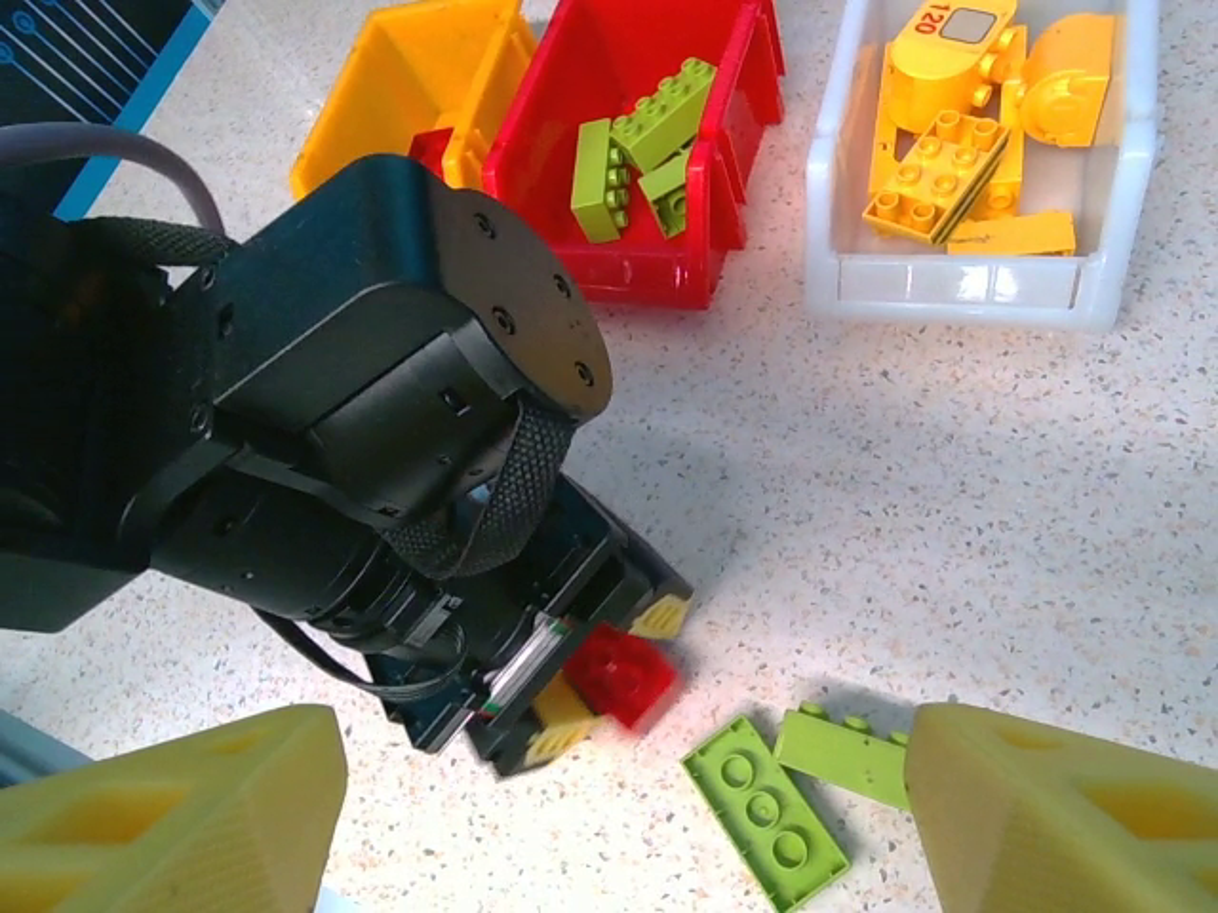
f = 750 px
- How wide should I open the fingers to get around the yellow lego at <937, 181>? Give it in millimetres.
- 34 mm
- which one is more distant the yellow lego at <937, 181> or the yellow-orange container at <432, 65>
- The yellow-orange container
